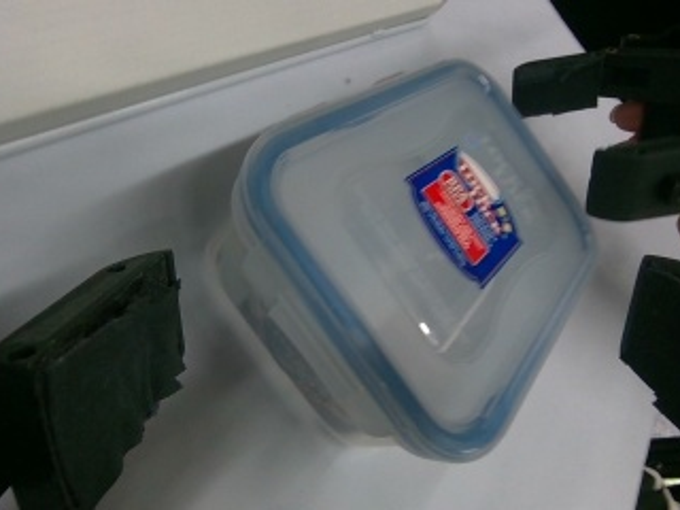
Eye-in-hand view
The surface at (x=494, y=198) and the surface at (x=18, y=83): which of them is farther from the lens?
the surface at (x=494, y=198)
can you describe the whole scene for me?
a see-through food container with a blue-edged lid and a blue and red label sits tilted in view on a white surface. dark gripper parts show at the left and right edges, with a bit of a fingertip peeking out on the right. there's a cream-coloured object or panel along the top left.
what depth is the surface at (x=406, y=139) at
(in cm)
13.2 centimeters
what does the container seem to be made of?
it looks like it's made of clear plastic.
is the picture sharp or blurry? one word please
blurry
